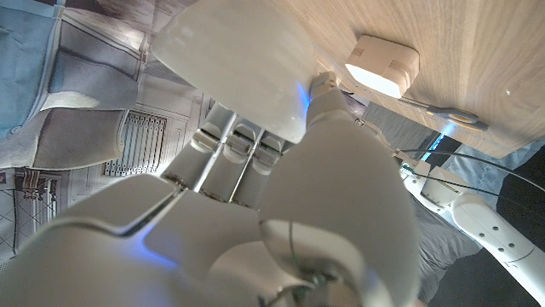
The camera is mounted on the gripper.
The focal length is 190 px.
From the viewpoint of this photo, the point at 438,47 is 24.2 centimeters away.
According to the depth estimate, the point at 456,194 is 35.1 centimeters from the camera.
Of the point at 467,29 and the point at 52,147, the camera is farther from the point at 52,147.
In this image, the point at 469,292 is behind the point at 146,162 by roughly 61.0 centimeters.
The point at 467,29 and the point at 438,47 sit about 5.5 centimeters from each other.
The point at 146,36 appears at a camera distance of 52.0 centimeters.
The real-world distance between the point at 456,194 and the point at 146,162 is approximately 76.6 centimeters.
